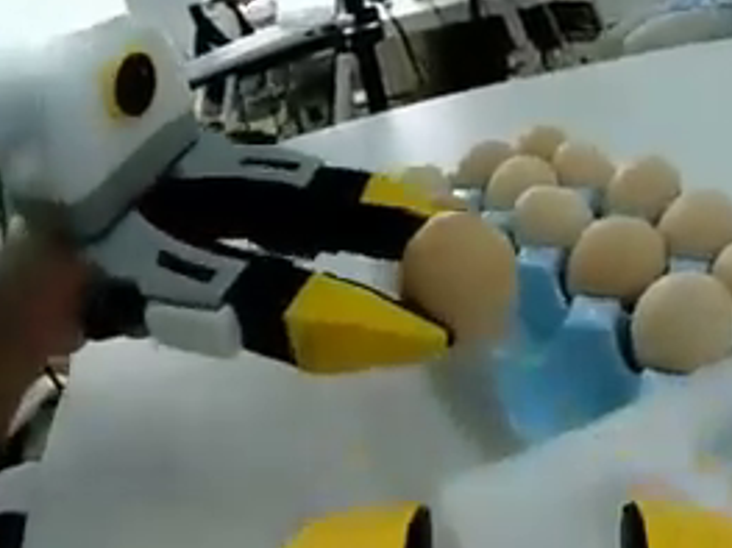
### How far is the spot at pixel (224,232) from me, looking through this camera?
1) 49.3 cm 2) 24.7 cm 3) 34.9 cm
2

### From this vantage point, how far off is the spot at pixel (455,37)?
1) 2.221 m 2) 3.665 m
1

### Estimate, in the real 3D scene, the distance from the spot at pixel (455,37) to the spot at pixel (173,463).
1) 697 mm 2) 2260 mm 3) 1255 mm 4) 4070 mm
2

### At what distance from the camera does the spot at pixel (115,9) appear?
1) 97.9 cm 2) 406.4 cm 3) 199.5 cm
2

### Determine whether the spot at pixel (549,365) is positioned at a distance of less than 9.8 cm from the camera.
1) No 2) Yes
1

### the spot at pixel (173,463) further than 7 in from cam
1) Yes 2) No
1

